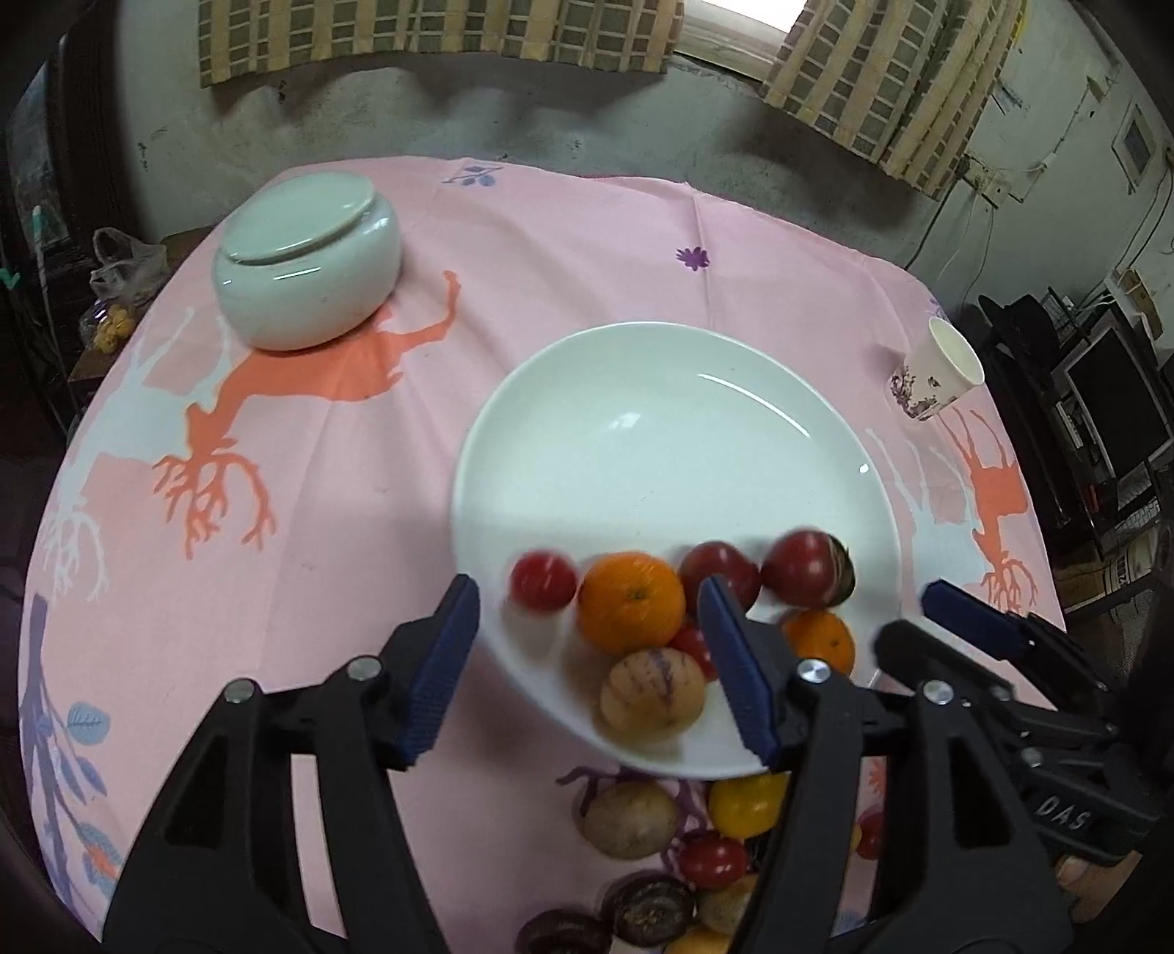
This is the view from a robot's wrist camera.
the small red tomato @ (544, 581) - width: 1 in
3D distance between the dark fruit @ (711, 558) and the small red tomato @ (544, 581): 3 in
